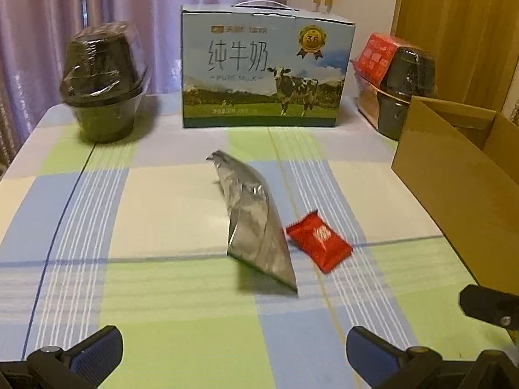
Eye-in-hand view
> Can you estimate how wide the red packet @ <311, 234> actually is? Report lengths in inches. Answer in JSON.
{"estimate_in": 1.5}
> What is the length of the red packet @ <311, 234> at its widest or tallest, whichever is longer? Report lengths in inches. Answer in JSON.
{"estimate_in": 2.4}
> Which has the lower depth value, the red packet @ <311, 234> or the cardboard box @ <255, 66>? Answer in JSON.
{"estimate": "red packet"}
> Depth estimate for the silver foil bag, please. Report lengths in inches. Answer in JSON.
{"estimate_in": 12.2}
